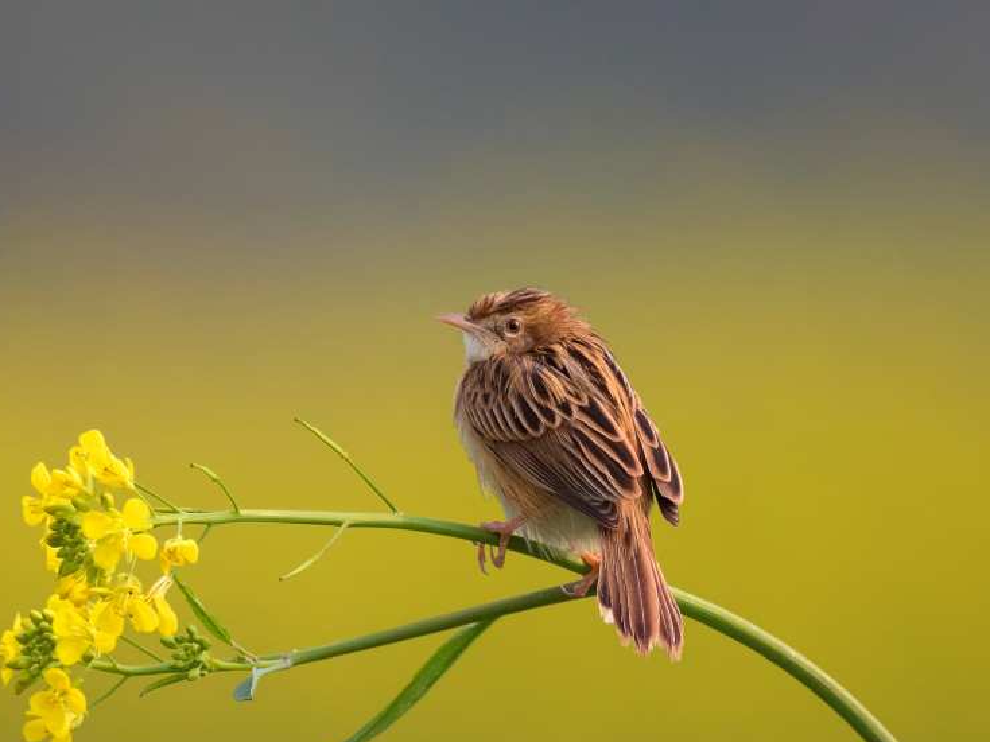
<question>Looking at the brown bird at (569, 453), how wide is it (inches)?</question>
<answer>1.7</answer>
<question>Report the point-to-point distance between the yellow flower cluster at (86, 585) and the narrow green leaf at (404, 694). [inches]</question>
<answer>2.8</answer>
